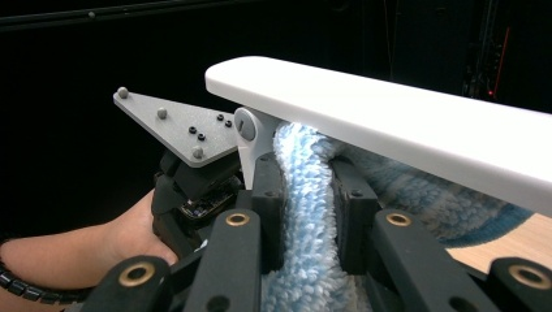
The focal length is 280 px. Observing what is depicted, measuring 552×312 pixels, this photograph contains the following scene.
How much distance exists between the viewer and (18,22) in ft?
2.76

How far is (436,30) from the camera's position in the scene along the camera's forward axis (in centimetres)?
154.0

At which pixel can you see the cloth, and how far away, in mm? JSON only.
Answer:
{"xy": [303, 215], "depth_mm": 85}

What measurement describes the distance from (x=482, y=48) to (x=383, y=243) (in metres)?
2.45

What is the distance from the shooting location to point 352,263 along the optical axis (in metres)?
0.08

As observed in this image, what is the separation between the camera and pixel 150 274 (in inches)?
2.27

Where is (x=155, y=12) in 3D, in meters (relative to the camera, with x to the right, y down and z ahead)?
(-0.446, -0.542, 1.051)

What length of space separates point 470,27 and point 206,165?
1.85 meters

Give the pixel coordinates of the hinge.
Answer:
(251, 133)

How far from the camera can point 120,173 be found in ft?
3.77

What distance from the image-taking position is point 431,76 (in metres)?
1.63

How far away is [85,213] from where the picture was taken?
1116mm

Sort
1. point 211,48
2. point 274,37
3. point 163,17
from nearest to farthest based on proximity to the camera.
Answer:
point 163,17 → point 211,48 → point 274,37

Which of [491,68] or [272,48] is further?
[491,68]

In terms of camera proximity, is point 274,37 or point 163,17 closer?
point 163,17

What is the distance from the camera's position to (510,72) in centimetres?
179.9

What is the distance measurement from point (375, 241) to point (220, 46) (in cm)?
130.3

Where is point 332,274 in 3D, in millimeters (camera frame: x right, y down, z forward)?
(16, 33, 79)

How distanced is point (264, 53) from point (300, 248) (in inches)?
55.88
